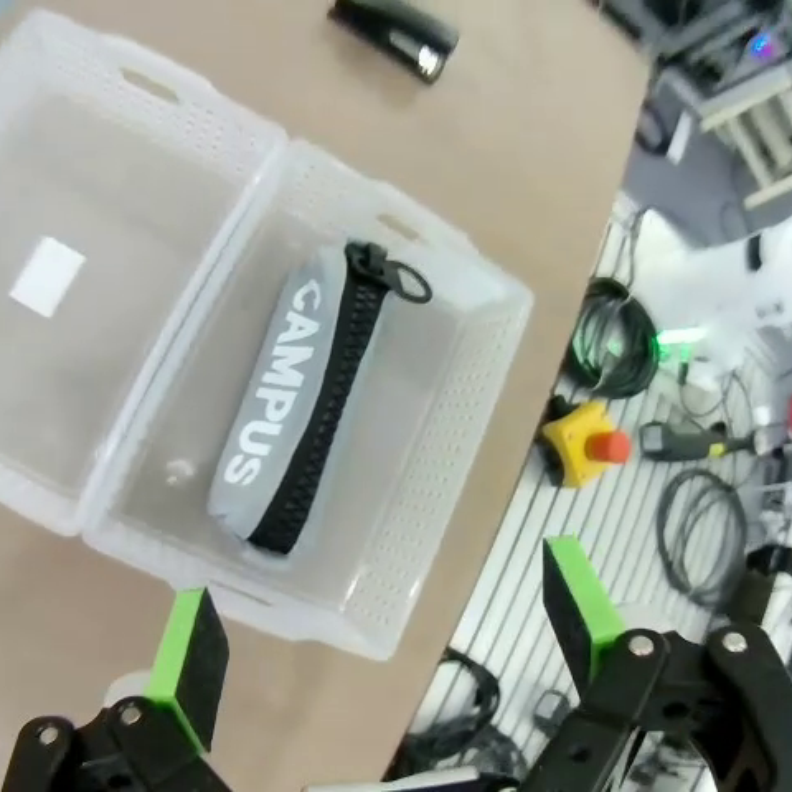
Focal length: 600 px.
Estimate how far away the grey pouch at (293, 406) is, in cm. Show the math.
Real size ≈ 19.7 cm
Edge pixels: (228, 527), (381, 248)
Apparent size = √((381 - 228)² + (527 - 248)²) = 318 px
Depth = focal length × real size / apparent size = 600 × 19.7 / 318 = 37.2 cm
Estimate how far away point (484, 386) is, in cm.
42.9
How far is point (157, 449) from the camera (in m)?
0.406
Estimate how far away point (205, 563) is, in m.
0.403
